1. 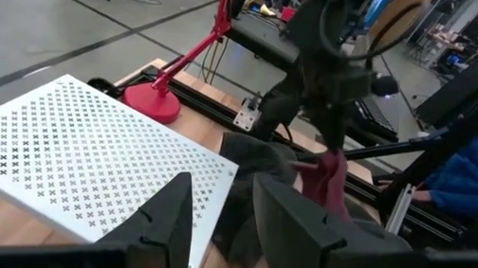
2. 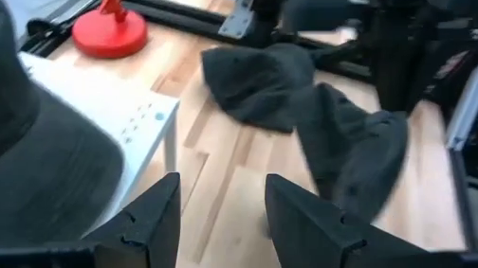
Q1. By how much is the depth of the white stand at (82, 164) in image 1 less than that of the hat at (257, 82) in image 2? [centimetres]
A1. 19.5

